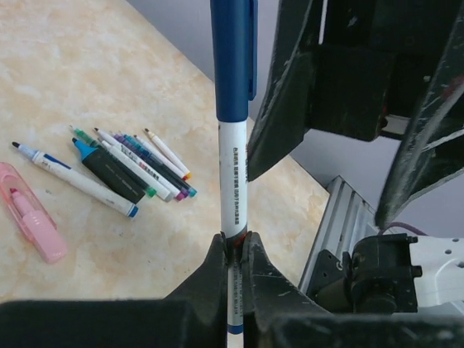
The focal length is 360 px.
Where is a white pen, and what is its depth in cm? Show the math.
Location: (51, 165)
Endpoints: (13, 143), (135, 213)
Size in pixels = √((135 − 13)² + (213 − 143)²) = 141 px
Physical size ≈ 13.9 cm
Distance = focal length × physical size ÷ size in pixels = 360 × 13.9 ÷ 141 = 35.5 cm
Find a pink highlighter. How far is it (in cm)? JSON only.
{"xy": [35, 221], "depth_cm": 32.2}
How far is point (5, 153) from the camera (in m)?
0.351
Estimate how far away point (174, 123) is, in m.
0.523
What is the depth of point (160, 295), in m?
0.369
